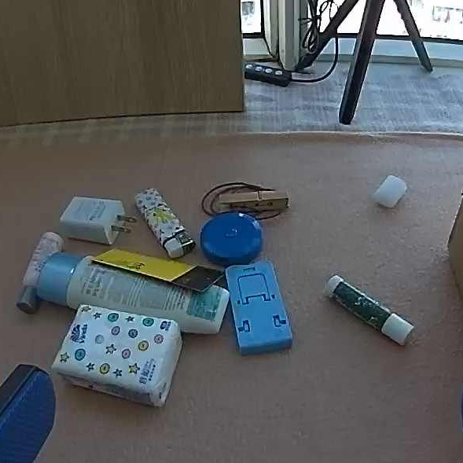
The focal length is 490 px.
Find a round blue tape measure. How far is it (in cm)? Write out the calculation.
Location: (232, 239)
Endpoints: (200, 243), (263, 234)
Apparent size = sqrt((263 - 200)**2 + (243 - 234)**2) = 64 px
True size ~ 5.0 cm
Distance = focal length * true size / apparent size = 490 * 5.0 / 64 = 38.3 cm
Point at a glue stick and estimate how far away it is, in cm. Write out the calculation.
Location: (369, 309)
Endpoints: (327, 282), (409, 338)
Apparent size = sqrt((409 - 327)**2 + (338 - 282)**2) = 99 px
True size ~ 7.1 cm
Distance = focal length * true size / apparent size = 490 * 7.1 / 99 = 35.1 cm
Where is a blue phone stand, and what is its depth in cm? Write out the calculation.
Location: (258, 307)
Endpoints: (232, 313), (283, 302)
Apparent size = sqrt((283 - 232)**2 + (313 - 302)**2) = 52 px
True size ~ 3.7 cm
Distance = focal length * true size / apparent size = 490 * 3.7 / 52 = 34.9 cm
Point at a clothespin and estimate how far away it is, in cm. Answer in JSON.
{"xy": [254, 200], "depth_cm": 41.2}
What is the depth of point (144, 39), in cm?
49.2
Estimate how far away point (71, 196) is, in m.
0.45
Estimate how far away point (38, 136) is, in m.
0.53
